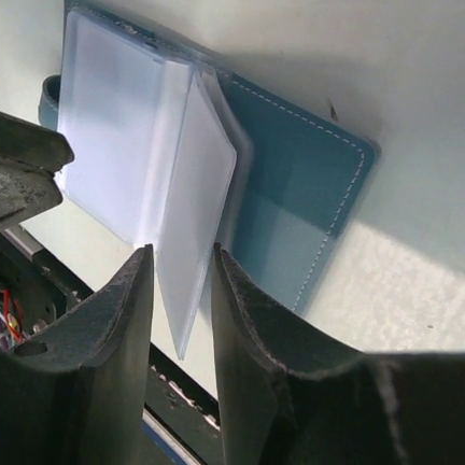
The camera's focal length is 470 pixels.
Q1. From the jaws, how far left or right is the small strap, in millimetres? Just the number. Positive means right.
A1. -66

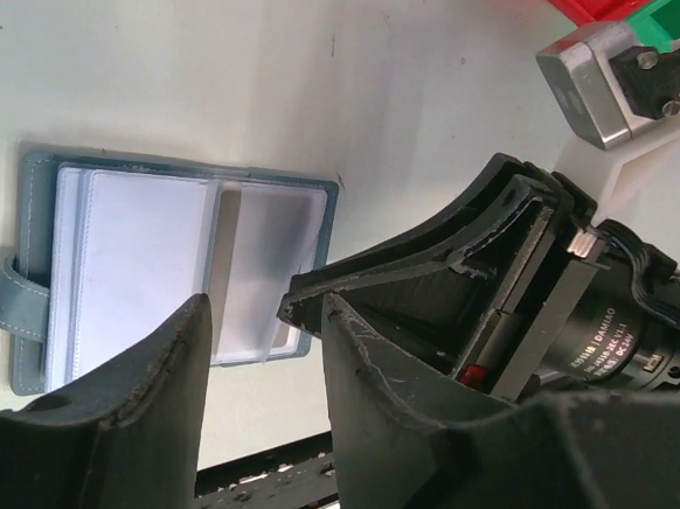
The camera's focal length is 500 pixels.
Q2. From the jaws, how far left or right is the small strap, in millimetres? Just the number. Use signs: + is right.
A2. -94

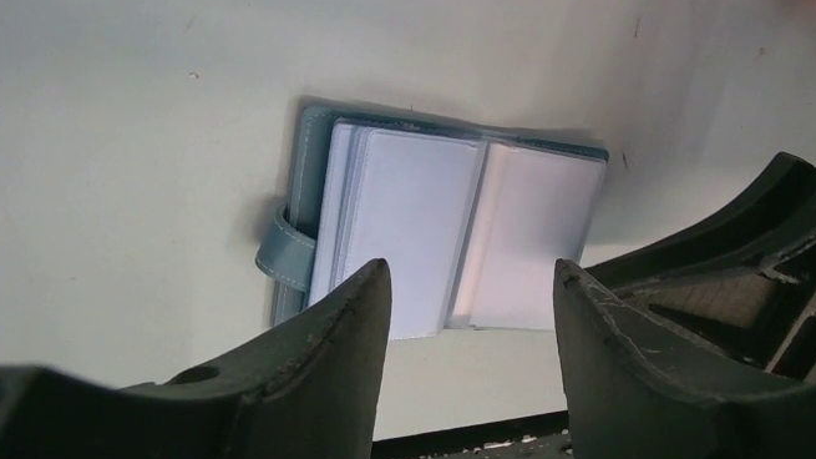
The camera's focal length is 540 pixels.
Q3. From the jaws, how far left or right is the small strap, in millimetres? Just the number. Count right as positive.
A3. -72

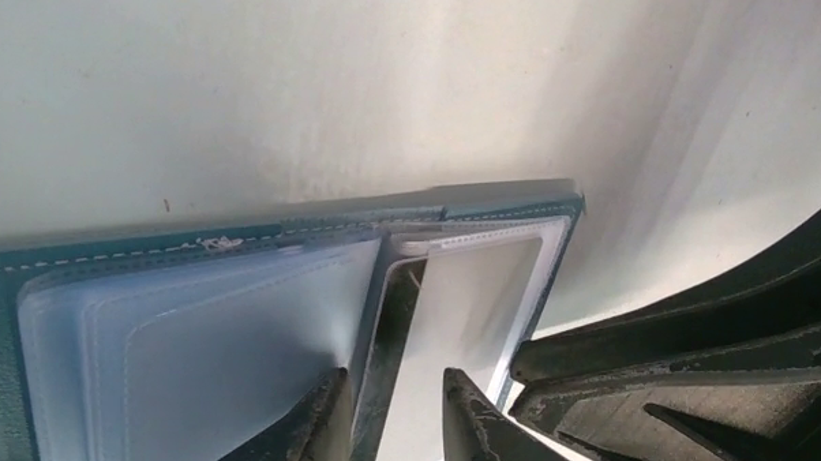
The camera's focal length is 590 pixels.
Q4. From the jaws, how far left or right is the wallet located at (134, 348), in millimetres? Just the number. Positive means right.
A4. -47

